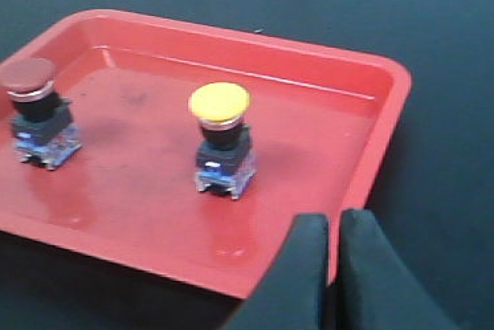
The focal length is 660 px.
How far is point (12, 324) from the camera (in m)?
0.384
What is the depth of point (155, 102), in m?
0.553
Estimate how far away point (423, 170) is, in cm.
49.2
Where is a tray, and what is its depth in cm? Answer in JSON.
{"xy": [122, 203], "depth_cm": 45.8}
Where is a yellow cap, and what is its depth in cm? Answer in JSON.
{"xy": [219, 101], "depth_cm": 43.0}
